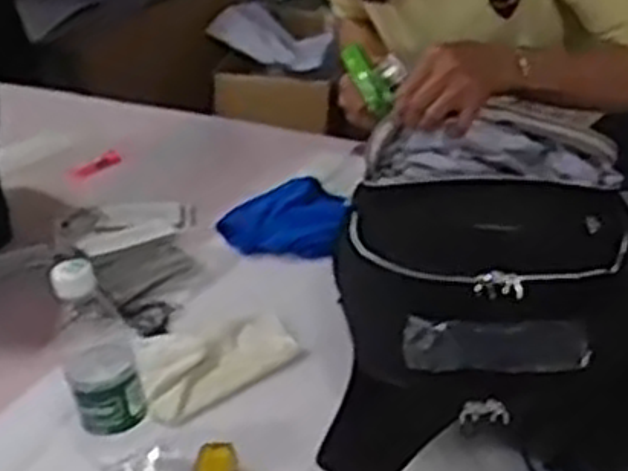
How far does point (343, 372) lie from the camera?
1.111 meters

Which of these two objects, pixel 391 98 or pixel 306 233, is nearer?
pixel 391 98

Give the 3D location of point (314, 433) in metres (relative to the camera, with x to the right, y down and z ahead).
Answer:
(0.002, 0.197, 1.032)

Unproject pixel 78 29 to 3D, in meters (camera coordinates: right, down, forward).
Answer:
(-0.490, -0.435, 2.404)

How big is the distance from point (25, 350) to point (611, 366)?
0.649 m

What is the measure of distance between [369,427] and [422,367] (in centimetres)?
9.0

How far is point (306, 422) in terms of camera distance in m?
1.054

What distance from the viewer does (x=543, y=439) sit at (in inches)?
38.73

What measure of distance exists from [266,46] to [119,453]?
1.789 metres

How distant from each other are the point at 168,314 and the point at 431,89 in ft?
1.541

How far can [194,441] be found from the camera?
106.4 centimetres

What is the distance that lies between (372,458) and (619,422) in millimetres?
247

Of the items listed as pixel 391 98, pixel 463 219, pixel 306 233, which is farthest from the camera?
pixel 306 233

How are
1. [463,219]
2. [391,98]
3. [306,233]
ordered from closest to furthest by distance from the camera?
[463,219]
[391,98]
[306,233]

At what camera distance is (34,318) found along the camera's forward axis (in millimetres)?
1267

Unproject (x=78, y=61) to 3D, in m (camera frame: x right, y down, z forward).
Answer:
(-0.496, -0.370, 2.425)

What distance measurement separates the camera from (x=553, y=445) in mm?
981

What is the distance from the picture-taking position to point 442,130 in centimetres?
102.2

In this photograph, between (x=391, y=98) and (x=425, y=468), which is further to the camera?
(x=391, y=98)

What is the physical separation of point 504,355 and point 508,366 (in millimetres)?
11

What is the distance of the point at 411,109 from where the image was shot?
1012 millimetres

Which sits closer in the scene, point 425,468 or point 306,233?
point 425,468

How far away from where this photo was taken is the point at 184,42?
255.7 centimetres
